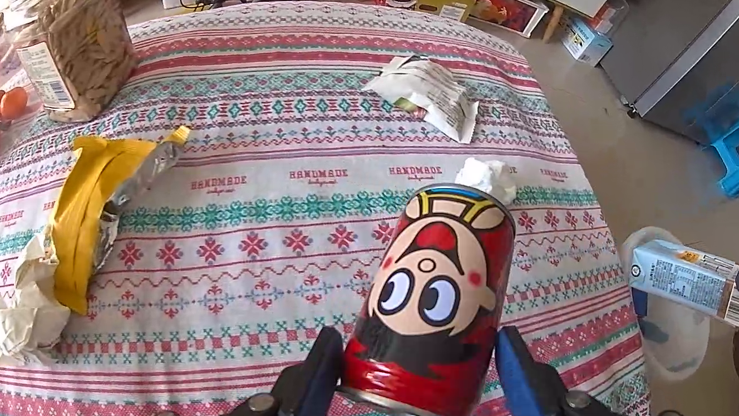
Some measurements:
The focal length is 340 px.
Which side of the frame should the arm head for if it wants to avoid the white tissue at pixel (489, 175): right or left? Left
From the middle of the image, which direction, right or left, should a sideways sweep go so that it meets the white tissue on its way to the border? Right
